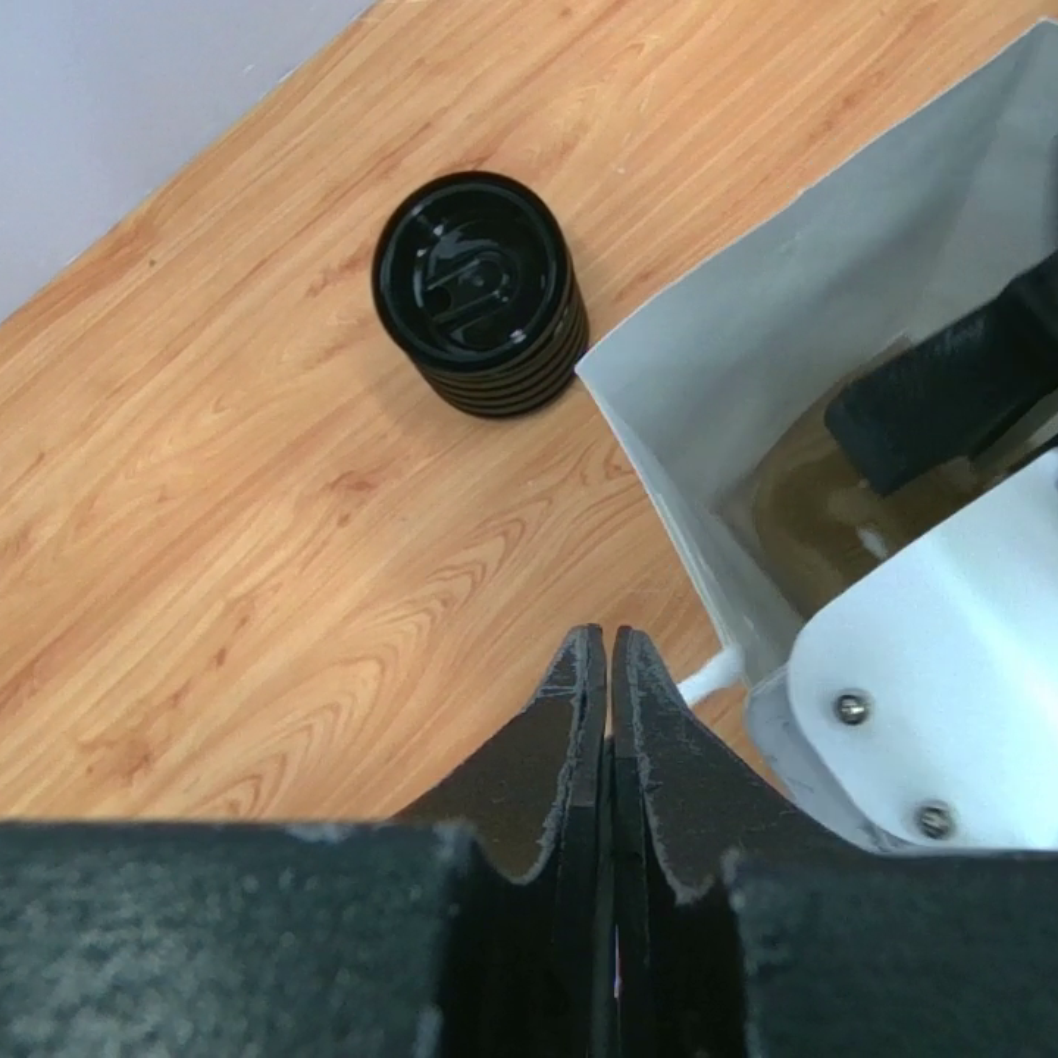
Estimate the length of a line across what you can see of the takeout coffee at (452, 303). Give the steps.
Actual size ≈ 8.9 cm
Edge pixels: (382, 324), (573, 269)
Size in pixels = √((573 − 382)² + (324 − 269)²) = 199 px
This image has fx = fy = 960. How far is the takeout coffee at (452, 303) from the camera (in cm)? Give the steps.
Distance from the camera = focal length × actual size ÷ size in pixels = 960 × 8.9 ÷ 199 = 42.9 cm
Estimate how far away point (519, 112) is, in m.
0.55
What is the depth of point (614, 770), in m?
0.09
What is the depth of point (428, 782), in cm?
46.8
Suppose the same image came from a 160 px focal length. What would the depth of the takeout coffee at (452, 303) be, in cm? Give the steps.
Distance from the camera = focal length × actual size ÷ size in pixels = 160 × 8.9 ÷ 199 = 7.2 cm
